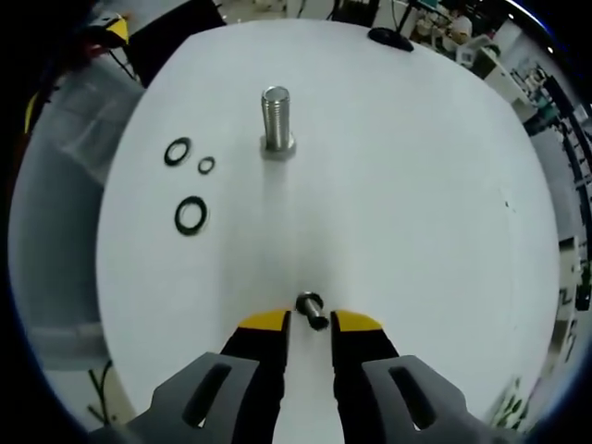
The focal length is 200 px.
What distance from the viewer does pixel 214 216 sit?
6.01 inches

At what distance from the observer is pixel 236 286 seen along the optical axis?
14.3cm

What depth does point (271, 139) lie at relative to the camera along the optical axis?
0.481 ft

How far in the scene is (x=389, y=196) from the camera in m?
0.168

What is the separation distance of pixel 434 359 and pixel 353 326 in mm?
156

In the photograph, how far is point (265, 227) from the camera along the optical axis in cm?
15.4

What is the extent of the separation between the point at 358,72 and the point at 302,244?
0.827 ft

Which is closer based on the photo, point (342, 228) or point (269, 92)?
point (269, 92)

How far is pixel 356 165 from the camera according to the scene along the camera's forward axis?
0.172 metres

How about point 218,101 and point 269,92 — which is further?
point 218,101

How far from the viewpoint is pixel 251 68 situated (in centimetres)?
19.7

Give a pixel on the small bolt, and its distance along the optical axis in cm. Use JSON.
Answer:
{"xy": [312, 310], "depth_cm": 12.9}

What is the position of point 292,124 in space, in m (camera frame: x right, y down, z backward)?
(-0.010, -0.101, -0.177)

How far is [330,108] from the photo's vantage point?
186mm

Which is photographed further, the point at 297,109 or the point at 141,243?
the point at 297,109

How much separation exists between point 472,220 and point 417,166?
9.9 cm

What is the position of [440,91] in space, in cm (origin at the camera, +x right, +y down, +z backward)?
(25.1, -24.6, -22.7)

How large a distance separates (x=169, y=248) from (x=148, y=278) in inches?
1.57
